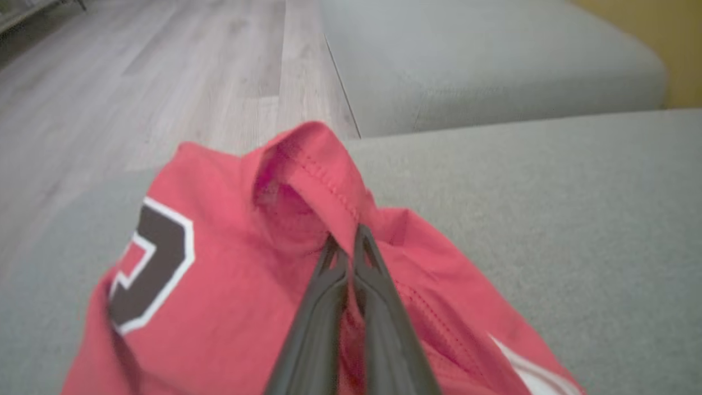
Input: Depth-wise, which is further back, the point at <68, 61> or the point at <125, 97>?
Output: point at <68, 61>
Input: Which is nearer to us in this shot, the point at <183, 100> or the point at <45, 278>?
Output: point at <45, 278>
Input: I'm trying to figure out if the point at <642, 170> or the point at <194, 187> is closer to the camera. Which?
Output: point at <194, 187>
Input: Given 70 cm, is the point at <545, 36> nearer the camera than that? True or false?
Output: true
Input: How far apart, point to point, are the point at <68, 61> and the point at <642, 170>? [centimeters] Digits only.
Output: 210.9
